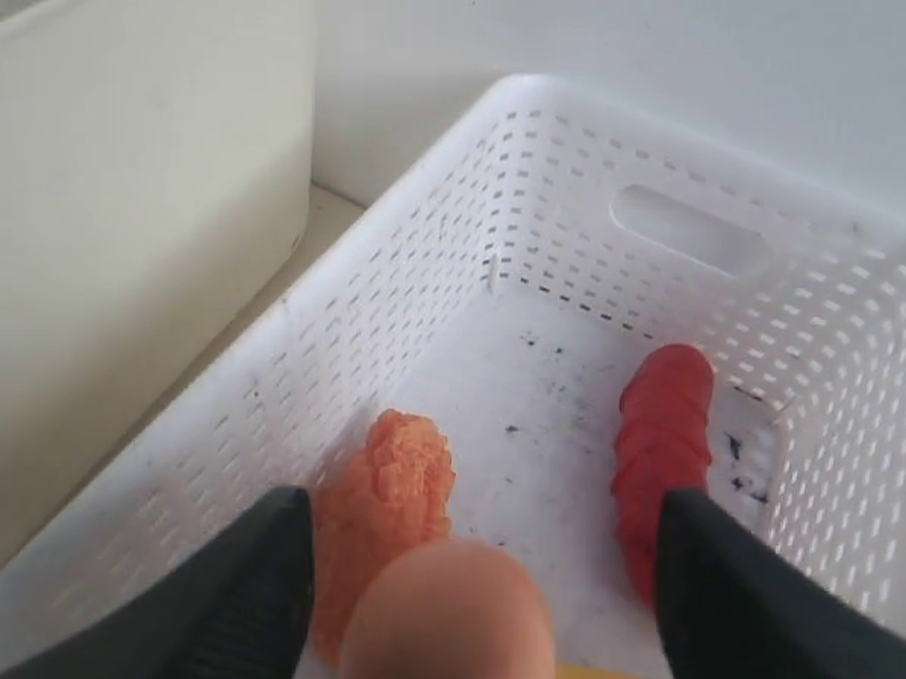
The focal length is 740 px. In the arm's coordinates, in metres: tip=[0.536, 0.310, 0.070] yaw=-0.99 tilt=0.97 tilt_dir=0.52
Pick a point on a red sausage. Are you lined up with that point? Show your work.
Red sausage: at (662, 440)
Spot straight below the gripper: (442, 673)
Error right in the picture ≈ 0.065 m
Error up in the picture ≈ 0.065 m
Picture right, in the arm's axes = (cos(yaw), sin(yaw)) = (cos(-0.99), sin(-0.99)) = (0.549, -0.836)
Picture up, in the arm's axes = (-sin(yaw), cos(yaw)) = (0.836, 0.549)
Move = error right · picture right + error up · picture up = 0.065 · (0.549, -0.836) + 0.065 · (0.836, 0.549) = (0.090, -0.019) m
New position = tip + move = (0.536, 0.310) + (0.090, -0.019) = (0.626, 0.291) m
Length of the move = √(0.090² + (-0.019)²) = 0.092 m
Lined up (within 0.02 m)? 0.092 ≥ 0.02, so no
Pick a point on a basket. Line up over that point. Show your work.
Basket: at (712, 244)
Spot straight below the gripper: (442, 673)
Error right in the picture ≈ 0.082 m
Error up in the picture ≈ 0.125 m
Picture right, in the arm's axes = (cos(yaw), sin(yaw)) = (cos(-0.99), sin(-0.99)) = (0.549, -0.836)
Picture up, in the arm's axes = (-sin(yaw), cos(yaw)) = (0.836, 0.549)
Move = error right · picture right + error up · picture up = 0.082 · (0.549, -0.836) + 0.125 · (0.836, 0.549) = (0.150, 0.000) m
New position = tip + move = (0.536, 0.310) + (0.150, 0.000) = (0.686, 0.310) m
Length of the move = √(0.150² + 0.000²) = 0.150 m
Lined up before moving (within 0.02 m)? 0.150 ≥ 0.02, so no
